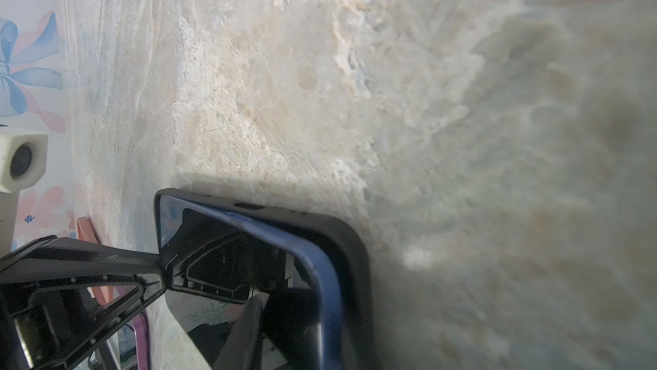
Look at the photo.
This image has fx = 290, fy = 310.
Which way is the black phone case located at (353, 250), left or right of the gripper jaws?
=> Right, judging by the image.
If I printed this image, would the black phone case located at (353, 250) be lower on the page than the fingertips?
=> No.
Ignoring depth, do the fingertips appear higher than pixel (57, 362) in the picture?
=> Yes.
